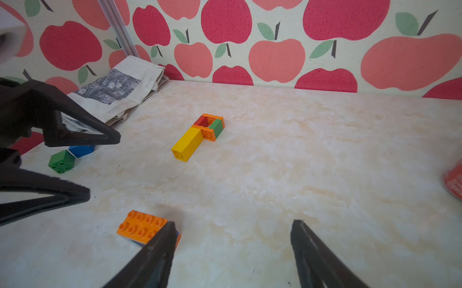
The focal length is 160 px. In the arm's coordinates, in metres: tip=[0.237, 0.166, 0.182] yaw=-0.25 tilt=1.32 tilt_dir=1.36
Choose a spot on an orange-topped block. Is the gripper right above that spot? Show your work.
Orange-topped block: at (140, 226)
Where the gripper would land: below the picture
Error right in the picture: about -0.144 m
Error up in the picture: about 0.053 m
Picture right, in the arm's axes = (cos(yaw), sin(yaw)) = (cos(-0.25), sin(-0.25)) = (0.969, -0.247)
Picture up, in the arm's axes = (-sin(yaw), cos(yaw)) = (0.247, 0.969)
Move = error right * picture right + error up * picture up = -0.144 * (0.969, -0.247) + 0.053 * (0.247, 0.969) = (-0.126, 0.087) m
Target = tip + move = (0.237, 0.166) + (-0.126, 0.087) = (0.111, 0.253) m
Length of the move = sqrt((-0.126)^2 + 0.087^2) = 0.153 m
Lined up (within 0.02 m)? 0.153 >= 0.02, so no
